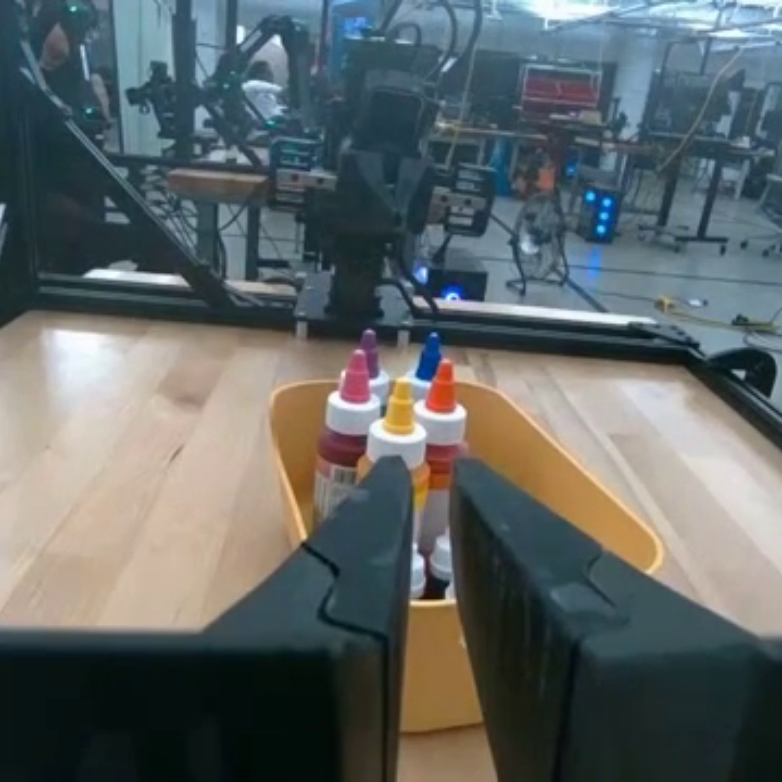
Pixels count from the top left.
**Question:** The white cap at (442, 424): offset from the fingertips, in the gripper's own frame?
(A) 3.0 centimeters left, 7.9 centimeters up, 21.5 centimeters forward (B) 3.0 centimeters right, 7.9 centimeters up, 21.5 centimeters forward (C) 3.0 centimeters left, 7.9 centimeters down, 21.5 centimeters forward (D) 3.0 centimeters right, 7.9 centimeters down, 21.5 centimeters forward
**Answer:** D

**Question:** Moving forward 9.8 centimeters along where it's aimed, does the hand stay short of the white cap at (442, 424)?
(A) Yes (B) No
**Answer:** A

